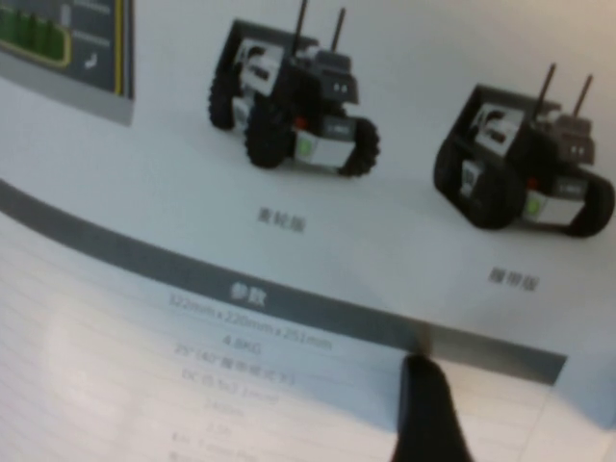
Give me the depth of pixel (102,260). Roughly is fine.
About 12 cm.
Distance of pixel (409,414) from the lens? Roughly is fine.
About 9 cm.
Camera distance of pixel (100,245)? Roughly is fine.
About 12 cm.
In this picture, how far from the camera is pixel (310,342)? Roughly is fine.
About 12 cm.
